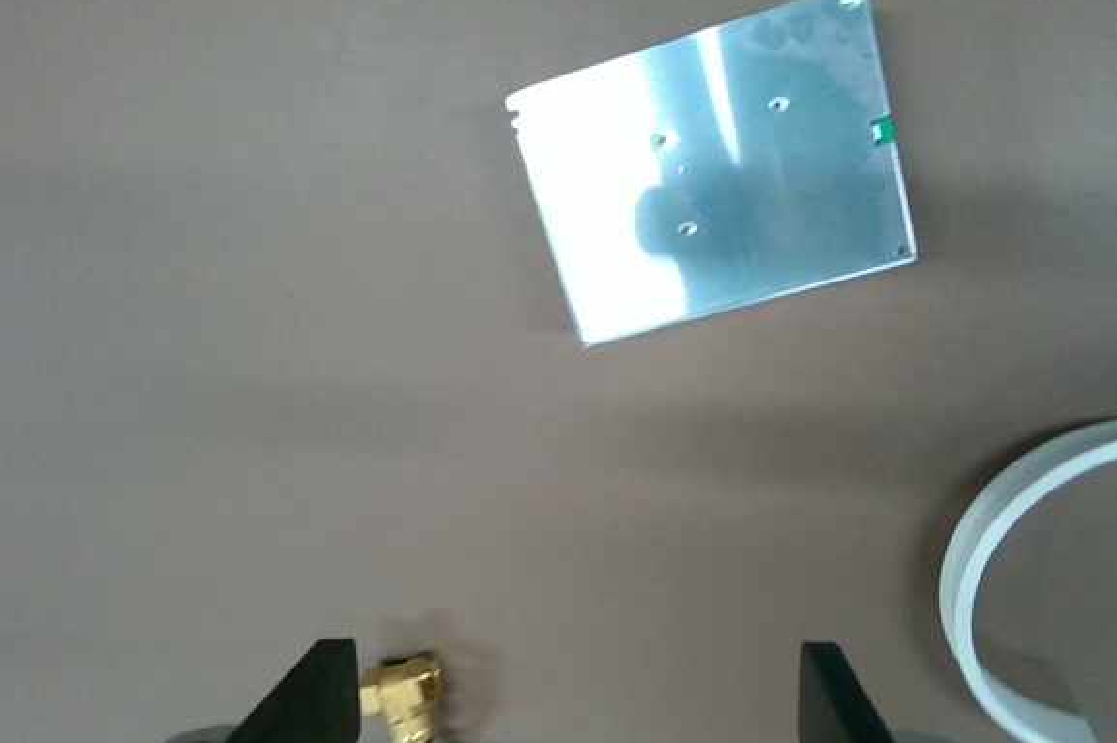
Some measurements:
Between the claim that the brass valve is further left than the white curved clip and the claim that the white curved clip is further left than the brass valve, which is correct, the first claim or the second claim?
the first claim
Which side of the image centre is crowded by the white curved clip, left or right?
right
